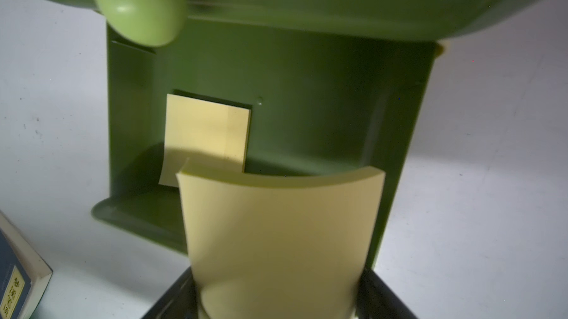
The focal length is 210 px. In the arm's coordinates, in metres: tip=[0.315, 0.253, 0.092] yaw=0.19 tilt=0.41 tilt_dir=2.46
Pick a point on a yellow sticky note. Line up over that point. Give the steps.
Yellow sticky note: pixel (206, 126)
Going straight down, the gripper lands at: (303, 206)
Error right in the picture ≈ -0.083 m
Error up in the picture ≈ 0.060 m
Picture right, in the arm's axes = (cos(yaw), sin(yaw)) = (cos(0.19), sin(0.19)) = (0.982, 0.189)
Picture up, in the arm's axes = (-sin(yaw), cos(yaw)) = (-0.189, 0.982)
Move = error right · picture right + error up · picture up = -0.083 · (0.982, 0.189) + 0.060 · (-0.189, 0.982) = (-0.093, 0.043) m
Goal = tip + move = (0.315, 0.253) + (-0.093, 0.043) = (0.222, 0.296) m
Distance to move = √((-0.093)² + 0.043²) = 0.102 m
Already lined up (within 0.02 m)? 0.102 ≥ 0.02, so no
